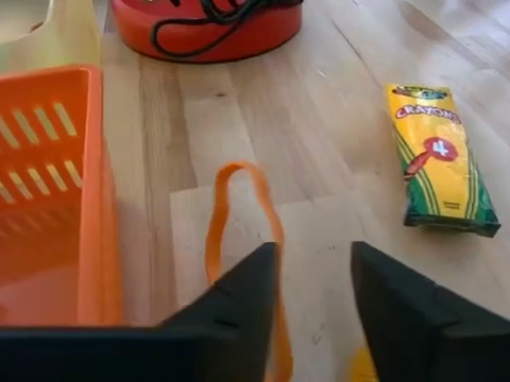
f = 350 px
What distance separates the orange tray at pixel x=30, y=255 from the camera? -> approximately 13.7 centimetres
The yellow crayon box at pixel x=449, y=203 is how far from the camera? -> approximately 13.2 centimetres
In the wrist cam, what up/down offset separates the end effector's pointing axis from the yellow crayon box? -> up 0.7 centimetres
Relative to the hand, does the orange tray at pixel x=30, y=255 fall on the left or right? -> left
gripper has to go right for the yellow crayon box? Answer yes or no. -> yes
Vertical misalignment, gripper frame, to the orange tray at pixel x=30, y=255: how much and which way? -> down 1.4 centimetres
